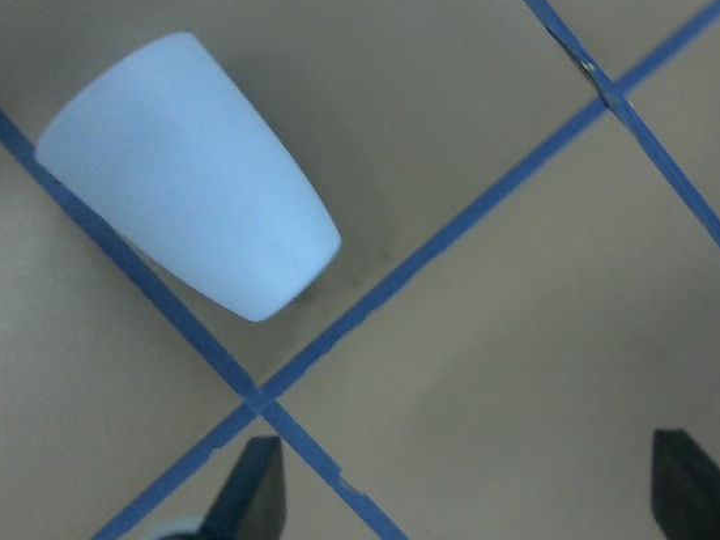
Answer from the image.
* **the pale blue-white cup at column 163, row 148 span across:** 7.1 cm
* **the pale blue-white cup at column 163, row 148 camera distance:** 22.8 cm
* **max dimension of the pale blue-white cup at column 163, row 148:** 11.0 cm
